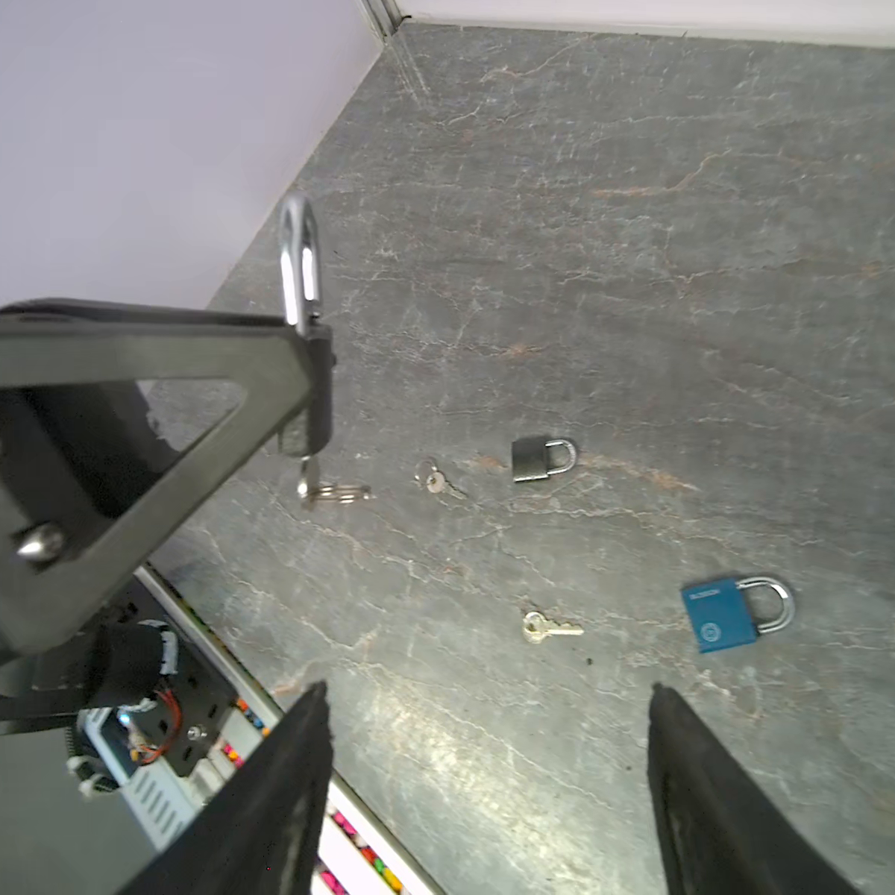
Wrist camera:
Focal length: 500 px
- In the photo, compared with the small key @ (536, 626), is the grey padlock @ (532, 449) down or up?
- Up.
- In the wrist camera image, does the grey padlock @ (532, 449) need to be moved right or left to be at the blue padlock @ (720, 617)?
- Right.
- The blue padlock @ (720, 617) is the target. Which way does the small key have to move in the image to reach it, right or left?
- Right.
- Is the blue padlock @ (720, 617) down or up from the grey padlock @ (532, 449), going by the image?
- Down.
